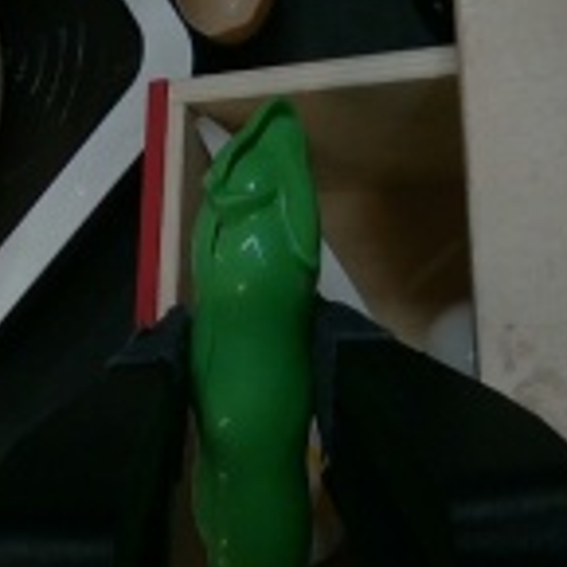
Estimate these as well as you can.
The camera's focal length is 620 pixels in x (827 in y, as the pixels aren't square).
<question>How big is the depth gap between pixel (111, 150) and the drawer near (557, 170)? Tell me briefly.</question>
<answer>4.2 inches behind.</answer>
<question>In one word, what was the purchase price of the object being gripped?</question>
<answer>Unknown</answer>
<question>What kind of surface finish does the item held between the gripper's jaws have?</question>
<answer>Smooth and glossy</answer>
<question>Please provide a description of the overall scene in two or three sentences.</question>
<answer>A dark gripper holds a glossy green object resembling a toy pea pod. Behind it is an open wooden compartment with a red strip along its left side. The surroundings are dimly lit, with a dark surface and a pale, angled band visible at the upper left.</answer>
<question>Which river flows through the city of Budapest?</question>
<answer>The Danube</answer>
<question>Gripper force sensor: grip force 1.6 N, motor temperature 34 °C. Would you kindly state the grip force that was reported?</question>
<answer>The reported grip force is 1.6 N.</answer>
